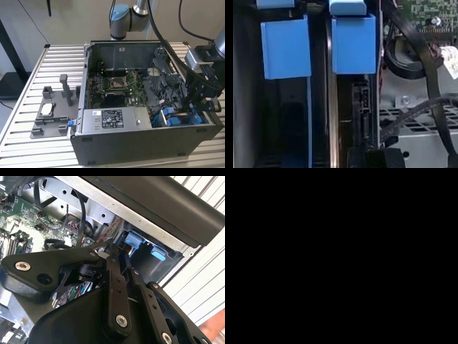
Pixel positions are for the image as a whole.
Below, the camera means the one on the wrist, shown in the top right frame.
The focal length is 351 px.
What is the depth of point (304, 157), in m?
0.23
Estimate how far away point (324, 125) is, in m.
0.19
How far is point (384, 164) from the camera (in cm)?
14.4
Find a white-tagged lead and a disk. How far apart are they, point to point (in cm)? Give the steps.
White-tagged lead: pixel (451, 63), depth ≈ 21.6 cm
Disk: pixel (354, 104), depth ≈ 16.9 cm
Difference in the image plane ≈ 6.3 cm
Depth difference = 21.6 − 16.9 = 4.7 cm
Straight-line distance = √(difference in the image plane² + depth difference²) = √(6.3² + 4.7²) = 7.9 cm
